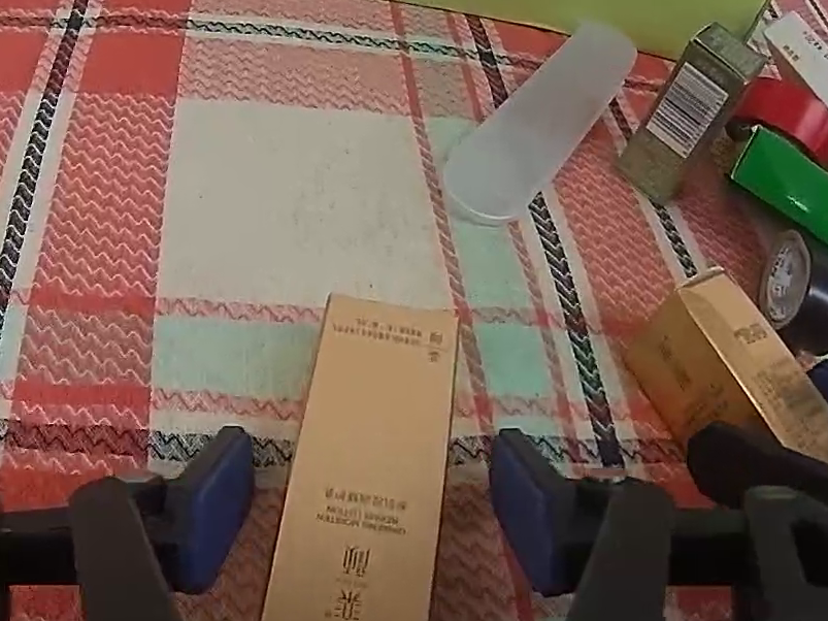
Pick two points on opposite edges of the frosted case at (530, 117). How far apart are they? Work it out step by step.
Actual size ≈ 2.8 cm
Edges: (508, 98), (571, 152)
Size in the image = √((571 - 508)² + (152 - 98)²) = 83 px
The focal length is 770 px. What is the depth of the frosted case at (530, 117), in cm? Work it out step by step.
Distance from the camera = focal length × actual size / size in the image = 770 × 2.8 / 83 = 26.0 cm
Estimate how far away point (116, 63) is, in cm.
24.0
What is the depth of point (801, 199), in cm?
21.6
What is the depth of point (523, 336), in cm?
20.0
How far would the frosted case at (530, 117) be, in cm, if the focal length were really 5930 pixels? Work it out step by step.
Distance from the camera = focal length × actual size / size in the image = 5930 × 2.8 / 83 = 200.0 cm
